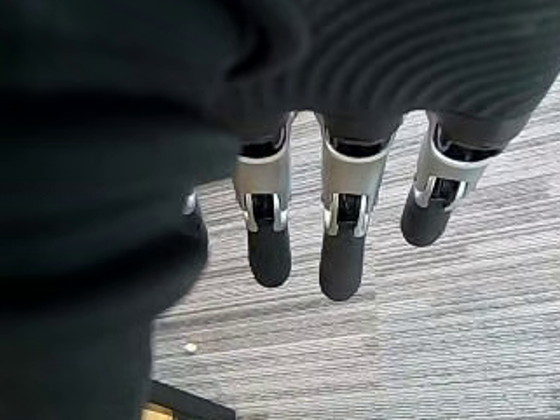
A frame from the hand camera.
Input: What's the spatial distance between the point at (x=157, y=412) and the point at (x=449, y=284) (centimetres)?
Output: 35.4 cm.
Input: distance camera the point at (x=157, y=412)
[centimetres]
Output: 52.7 cm.
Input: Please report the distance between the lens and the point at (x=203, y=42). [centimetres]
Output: 4.6 cm.
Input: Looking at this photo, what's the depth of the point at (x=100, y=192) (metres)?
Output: 0.046 m.
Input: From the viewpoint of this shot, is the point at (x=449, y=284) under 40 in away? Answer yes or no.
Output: Yes.
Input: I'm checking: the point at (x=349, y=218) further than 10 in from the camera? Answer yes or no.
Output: No.
